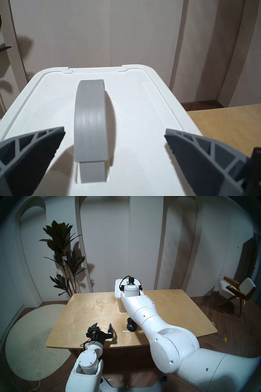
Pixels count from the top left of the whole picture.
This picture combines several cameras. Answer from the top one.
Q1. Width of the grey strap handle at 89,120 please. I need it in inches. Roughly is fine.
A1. 1in

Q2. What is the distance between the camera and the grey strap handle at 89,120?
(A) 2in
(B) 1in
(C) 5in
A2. (C)

